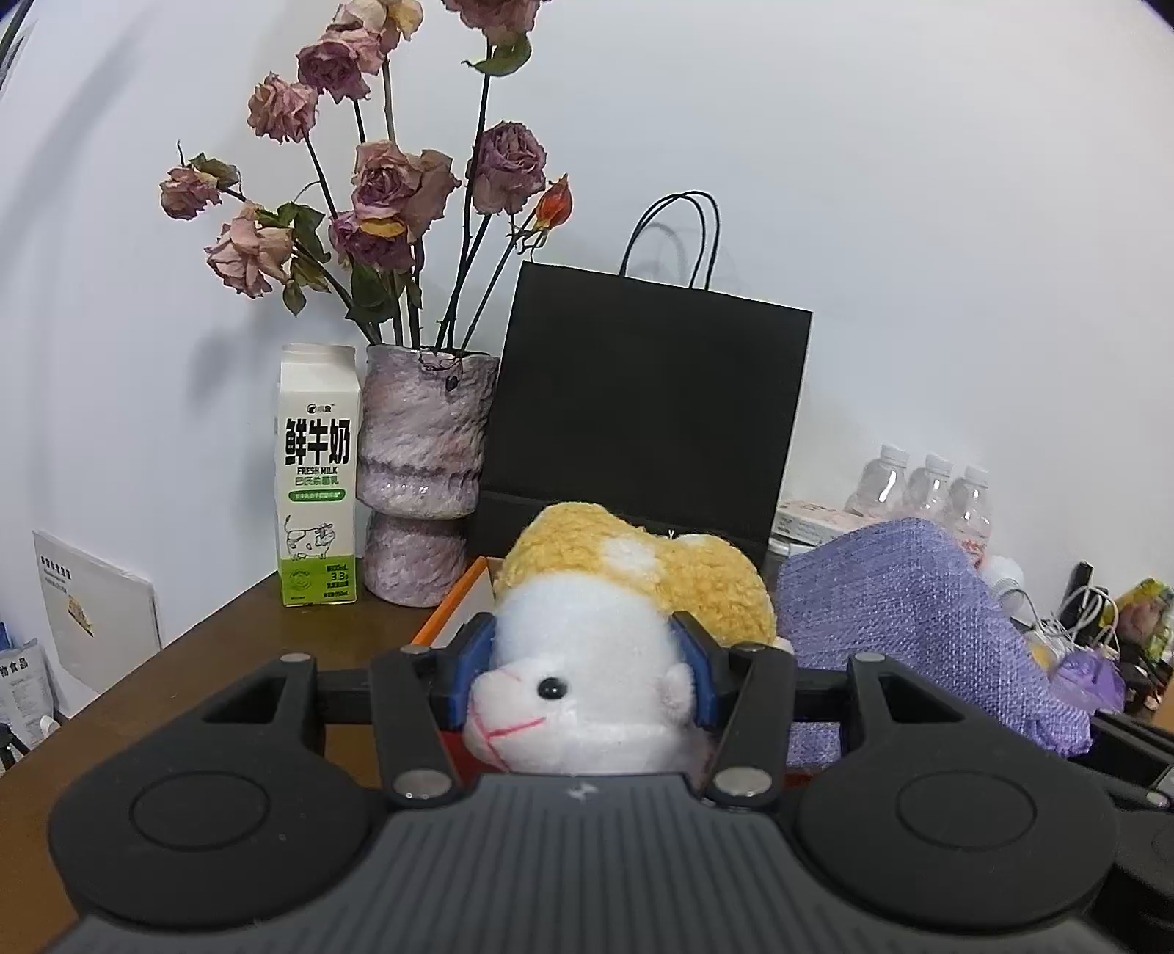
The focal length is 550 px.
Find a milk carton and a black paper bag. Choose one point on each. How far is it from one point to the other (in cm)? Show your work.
Milk carton: pixel (320, 382), depth ~ 42.2 cm
Black paper bag: pixel (650, 402), depth ~ 44.6 cm
Offset across the image ~ 28.0 cm
Depth offset = 44.6 - 42.2 = 2.4 cm
Straight-line distance = sqrt(offset across the image**2 + depth offset**2) = sqrt(28.0**2 + 2.4**2) = 28.1 cm
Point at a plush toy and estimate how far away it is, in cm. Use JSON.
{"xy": [588, 684], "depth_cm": 11.5}
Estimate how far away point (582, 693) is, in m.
0.11
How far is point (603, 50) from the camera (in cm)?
46.9
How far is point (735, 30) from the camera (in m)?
0.45
